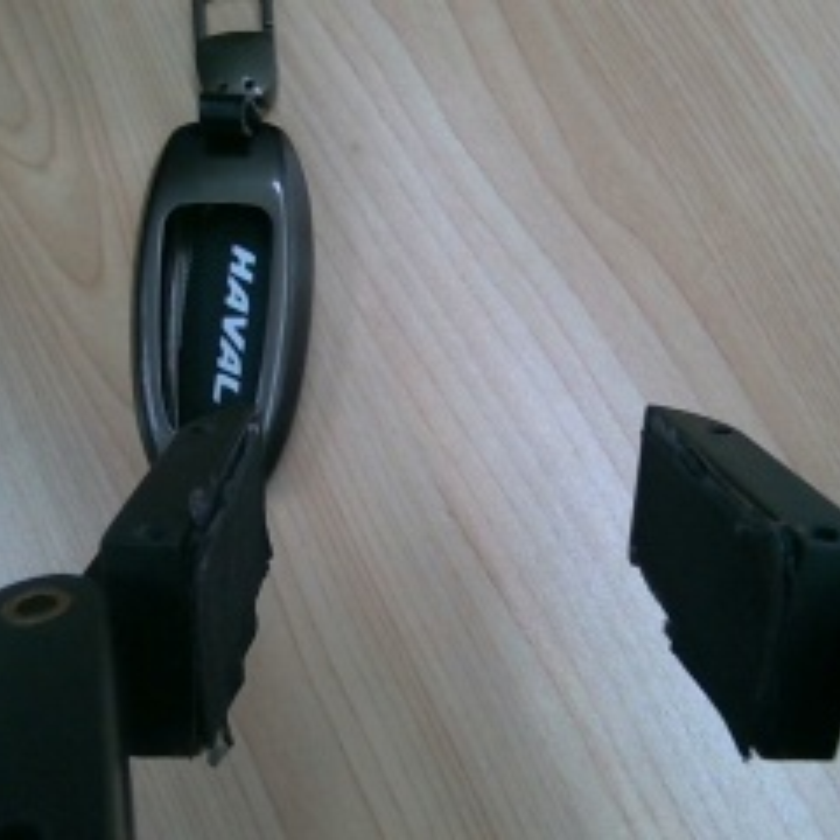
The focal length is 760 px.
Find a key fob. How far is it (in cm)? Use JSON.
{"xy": [222, 316], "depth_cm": 17.6}
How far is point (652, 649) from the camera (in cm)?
17.2
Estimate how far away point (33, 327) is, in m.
0.191
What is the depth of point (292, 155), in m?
0.181
